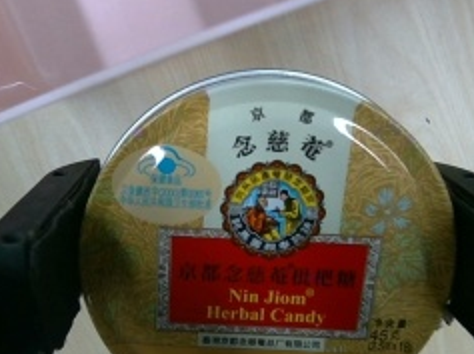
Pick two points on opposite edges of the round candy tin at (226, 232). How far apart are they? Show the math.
True size: about 6.0 cm
Edge pixels: (85, 231), (453, 235)
Apparent size = sqrt((453 - 85)^2 + (235 - 231)^2) = 368 px
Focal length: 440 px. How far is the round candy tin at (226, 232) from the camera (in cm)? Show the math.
Distance = focal length * true size / apparent size = 440 * 6.0 / 368 = 7.2 cm
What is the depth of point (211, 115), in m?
0.066
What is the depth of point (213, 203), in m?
0.069
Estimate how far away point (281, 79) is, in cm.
6.6
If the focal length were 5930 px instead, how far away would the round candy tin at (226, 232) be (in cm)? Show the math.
Distance = focal length * true size / apparent size = 5930 * 6.0 / 368 = 96.7 cm
